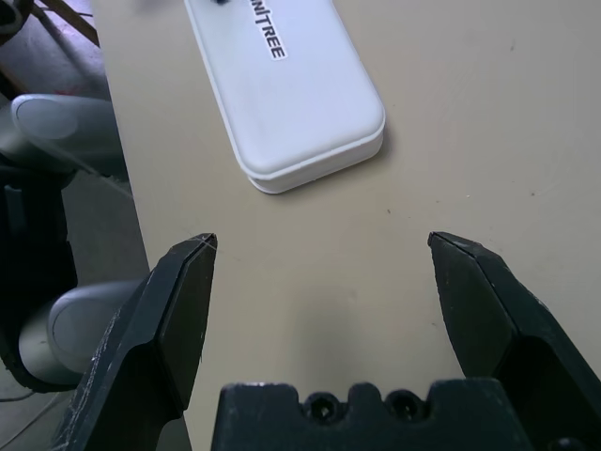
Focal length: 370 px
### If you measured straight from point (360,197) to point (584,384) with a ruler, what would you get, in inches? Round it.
6 inches.

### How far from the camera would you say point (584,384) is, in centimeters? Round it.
7 centimeters.

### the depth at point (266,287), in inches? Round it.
8 inches.

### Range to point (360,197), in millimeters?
218 millimeters.

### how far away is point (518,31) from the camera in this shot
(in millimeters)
230 millimeters.

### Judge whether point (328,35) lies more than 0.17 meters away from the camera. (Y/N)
Y.

